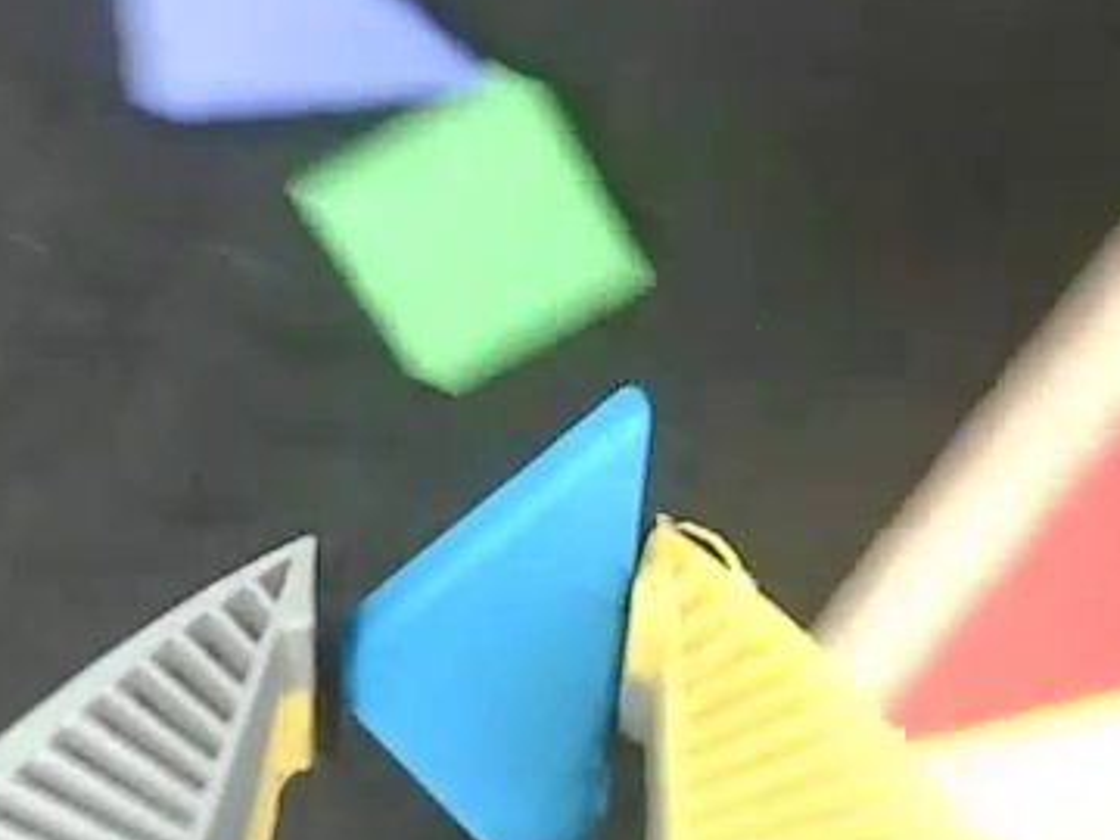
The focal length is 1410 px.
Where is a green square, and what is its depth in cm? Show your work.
Position in the image: (468, 225)
Endpoints: (403, 114), (541, 351)
Apparent span = sqrt((541 - 403)^2 + (351 - 114)^2) = 274 px
Physical span ≈ 4.2 cm
Depth = focal length * physical span / apparent span = 1410 * 4.2 / 274 = 21.6 cm
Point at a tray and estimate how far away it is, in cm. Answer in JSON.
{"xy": [1078, 346], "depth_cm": 21.7}
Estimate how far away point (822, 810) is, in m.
0.095
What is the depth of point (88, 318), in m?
0.214
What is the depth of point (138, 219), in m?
0.208
